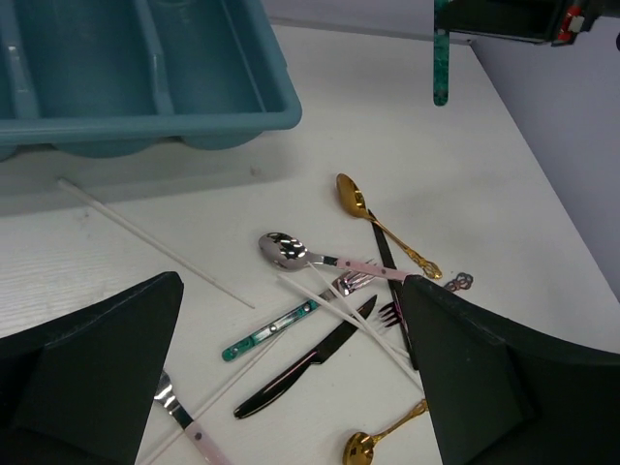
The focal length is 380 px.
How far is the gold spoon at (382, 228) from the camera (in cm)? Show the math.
Physical size ≈ 18.9 cm
Opposite edges: (336, 182), (432, 278)
Size in pixels = √((432 − 336)² + (278 − 182)²) = 136 px
Depth = focal length × physical size ÷ size in pixels = 380 × 18.9 ÷ 136 = 52.8 cm
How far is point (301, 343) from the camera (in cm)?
41.0
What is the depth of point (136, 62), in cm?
42.9
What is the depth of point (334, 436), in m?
0.386
